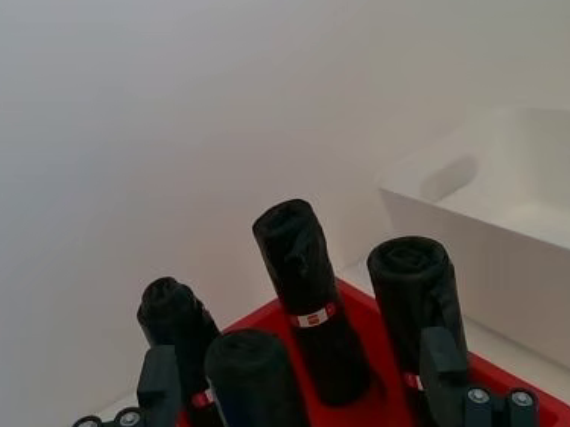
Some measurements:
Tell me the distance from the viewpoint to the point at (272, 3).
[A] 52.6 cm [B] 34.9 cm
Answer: [A] 52.6 cm
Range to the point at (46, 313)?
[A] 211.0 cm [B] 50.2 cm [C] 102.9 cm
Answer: [B] 50.2 cm
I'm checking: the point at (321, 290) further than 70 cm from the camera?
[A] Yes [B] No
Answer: [B] No
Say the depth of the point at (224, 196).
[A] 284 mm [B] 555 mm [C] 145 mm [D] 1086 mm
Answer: [B] 555 mm
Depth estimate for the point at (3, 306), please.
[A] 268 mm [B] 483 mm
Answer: [B] 483 mm
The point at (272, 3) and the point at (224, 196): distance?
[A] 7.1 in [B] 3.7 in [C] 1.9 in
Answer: [A] 7.1 in
